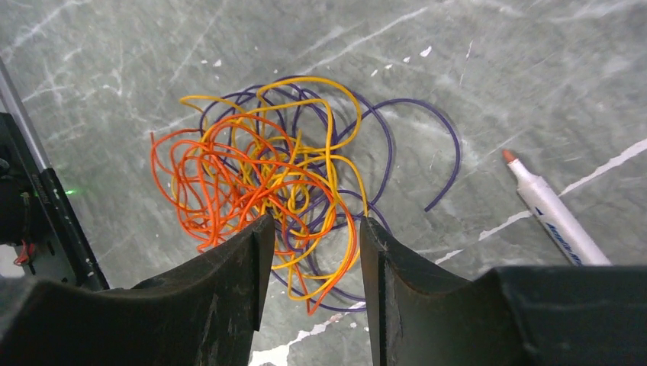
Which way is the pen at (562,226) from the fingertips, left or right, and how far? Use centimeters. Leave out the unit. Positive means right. +11.6
